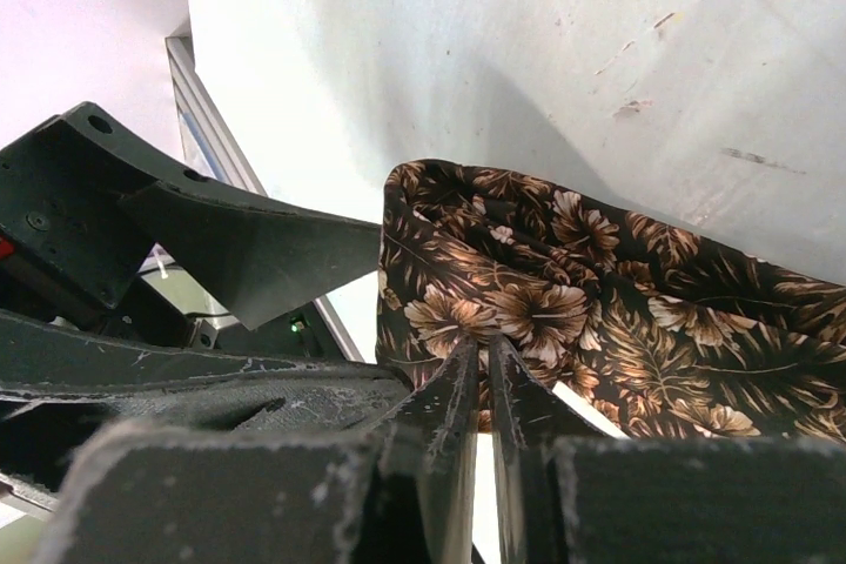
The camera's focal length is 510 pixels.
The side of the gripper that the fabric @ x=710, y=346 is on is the right.
